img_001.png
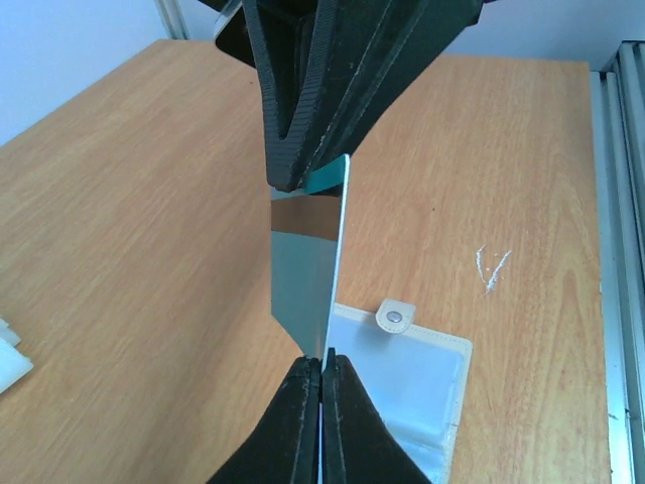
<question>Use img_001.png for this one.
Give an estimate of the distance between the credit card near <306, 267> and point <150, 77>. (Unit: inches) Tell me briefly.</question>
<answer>Somewhere around 24.5 inches.</answer>
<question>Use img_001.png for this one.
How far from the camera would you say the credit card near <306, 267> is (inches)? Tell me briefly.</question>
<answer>4.7 inches or so.</answer>
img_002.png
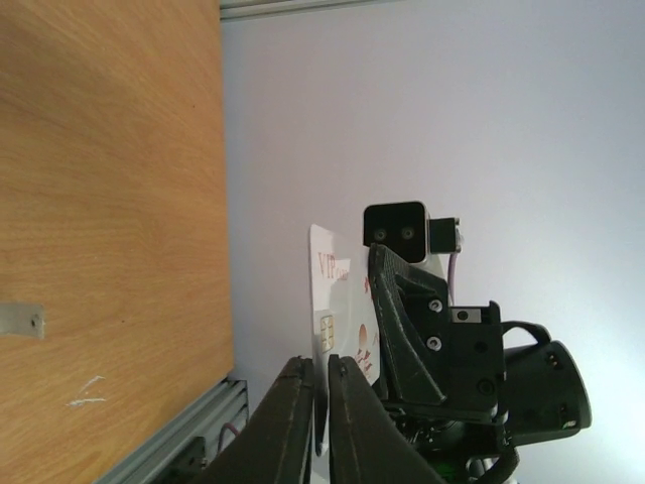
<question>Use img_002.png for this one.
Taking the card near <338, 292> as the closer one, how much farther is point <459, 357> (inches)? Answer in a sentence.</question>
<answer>I'd say 3.4 inches.</answer>
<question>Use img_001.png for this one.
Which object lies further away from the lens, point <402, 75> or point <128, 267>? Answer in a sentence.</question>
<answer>Point <128, 267> is more distant.</answer>
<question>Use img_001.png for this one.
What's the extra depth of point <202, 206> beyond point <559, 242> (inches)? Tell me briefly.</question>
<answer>About 3.1 inches.</answer>
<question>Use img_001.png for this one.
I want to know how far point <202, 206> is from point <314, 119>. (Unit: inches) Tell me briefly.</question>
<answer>12.1 inches or so.</answer>
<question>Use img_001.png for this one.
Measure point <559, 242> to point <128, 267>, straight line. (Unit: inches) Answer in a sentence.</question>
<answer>The distance is about 14.4 inches.</answer>
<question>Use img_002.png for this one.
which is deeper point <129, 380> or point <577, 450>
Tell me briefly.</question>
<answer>Point <577, 450>, by depth.</answer>
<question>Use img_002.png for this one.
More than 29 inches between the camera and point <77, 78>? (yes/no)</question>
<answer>no</answer>
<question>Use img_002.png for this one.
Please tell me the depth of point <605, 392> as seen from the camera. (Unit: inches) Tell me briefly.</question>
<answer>Around 26.4 inches.</answer>
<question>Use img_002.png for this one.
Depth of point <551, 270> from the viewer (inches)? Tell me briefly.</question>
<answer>27.2 inches, roughly.</answer>
